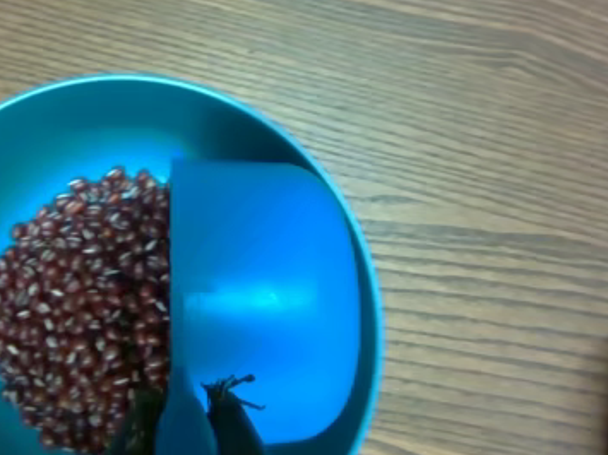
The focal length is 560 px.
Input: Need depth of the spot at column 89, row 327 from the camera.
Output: It's 20.6 centimeters away.
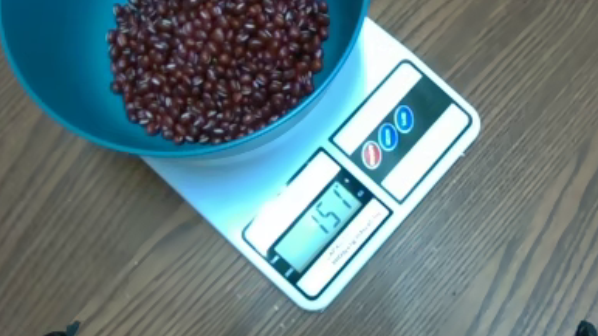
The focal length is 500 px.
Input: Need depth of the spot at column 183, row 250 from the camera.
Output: It's 30.1 centimeters away.
